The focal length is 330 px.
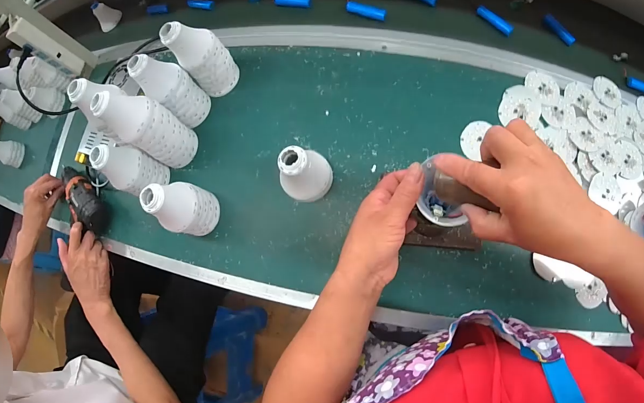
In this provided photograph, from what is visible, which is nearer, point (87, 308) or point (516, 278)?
point (516, 278)

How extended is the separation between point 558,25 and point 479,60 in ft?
0.626

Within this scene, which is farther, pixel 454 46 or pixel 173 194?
pixel 454 46

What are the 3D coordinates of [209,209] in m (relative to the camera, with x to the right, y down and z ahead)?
(-0.152, 0.009, 0.434)

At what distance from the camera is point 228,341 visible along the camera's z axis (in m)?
0.934

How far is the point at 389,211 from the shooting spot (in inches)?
10.93

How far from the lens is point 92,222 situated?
0.454 meters

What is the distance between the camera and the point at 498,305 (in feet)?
1.190

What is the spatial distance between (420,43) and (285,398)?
1.655 ft

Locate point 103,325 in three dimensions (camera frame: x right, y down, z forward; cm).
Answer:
(-36.0, 19.2, 42.6)

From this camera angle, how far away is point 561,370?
0.564 ft

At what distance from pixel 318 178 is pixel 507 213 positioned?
0.811 ft

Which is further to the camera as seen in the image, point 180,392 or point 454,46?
point 180,392

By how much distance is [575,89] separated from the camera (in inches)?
15.30

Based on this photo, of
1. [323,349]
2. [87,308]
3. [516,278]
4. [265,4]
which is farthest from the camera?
[265,4]

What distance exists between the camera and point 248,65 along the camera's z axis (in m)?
0.499

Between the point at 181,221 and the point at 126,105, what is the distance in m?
0.168

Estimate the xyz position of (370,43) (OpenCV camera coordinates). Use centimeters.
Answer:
(7.1, -24.7, 47.1)

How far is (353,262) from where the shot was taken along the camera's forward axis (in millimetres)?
278

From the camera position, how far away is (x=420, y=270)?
0.394 m

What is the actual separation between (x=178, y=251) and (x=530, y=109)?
21.80 inches

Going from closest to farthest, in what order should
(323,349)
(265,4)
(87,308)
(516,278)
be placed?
(323,349) < (516,278) < (87,308) < (265,4)

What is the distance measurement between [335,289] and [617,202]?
0.415 metres
